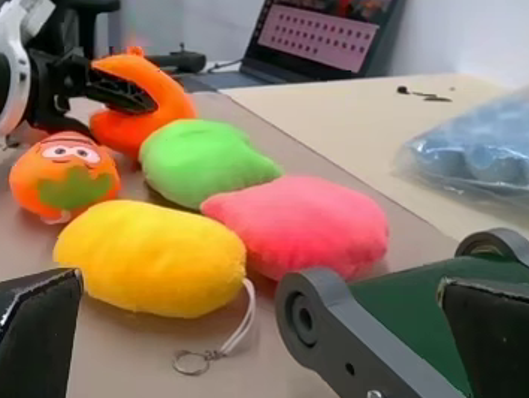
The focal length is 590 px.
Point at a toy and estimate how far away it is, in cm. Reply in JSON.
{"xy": [63, 172], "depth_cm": 36.8}
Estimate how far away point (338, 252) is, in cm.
32.4
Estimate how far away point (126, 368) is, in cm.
28.8
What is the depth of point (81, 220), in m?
0.33
